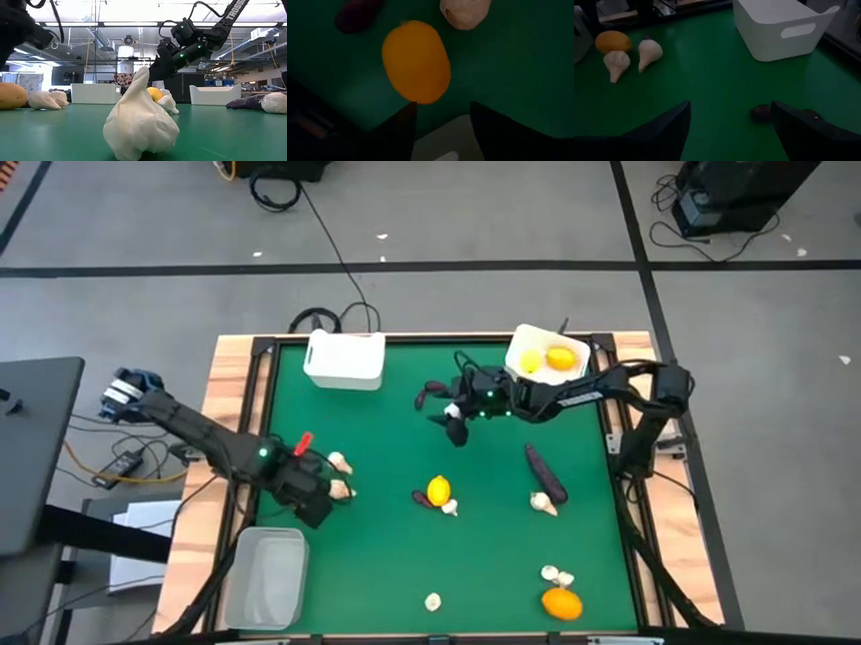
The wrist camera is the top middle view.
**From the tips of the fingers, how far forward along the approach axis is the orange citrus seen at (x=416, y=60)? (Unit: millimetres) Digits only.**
16

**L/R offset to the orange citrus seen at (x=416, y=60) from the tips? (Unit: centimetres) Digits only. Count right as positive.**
-2.2

